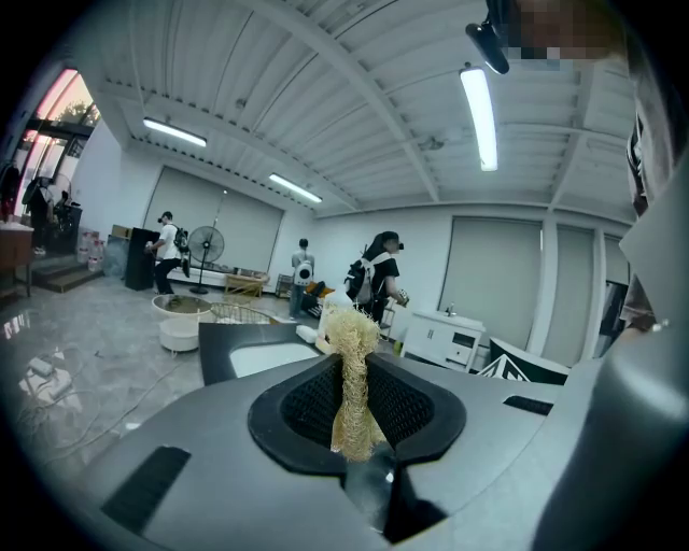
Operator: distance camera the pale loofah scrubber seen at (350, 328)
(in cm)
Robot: 9.4
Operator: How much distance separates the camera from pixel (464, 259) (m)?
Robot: 2.534
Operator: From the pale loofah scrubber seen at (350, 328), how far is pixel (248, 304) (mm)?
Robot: 3647
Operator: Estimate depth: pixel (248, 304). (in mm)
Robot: 3014
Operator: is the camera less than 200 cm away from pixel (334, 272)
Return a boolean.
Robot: false
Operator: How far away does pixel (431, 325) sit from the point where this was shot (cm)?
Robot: 215.4
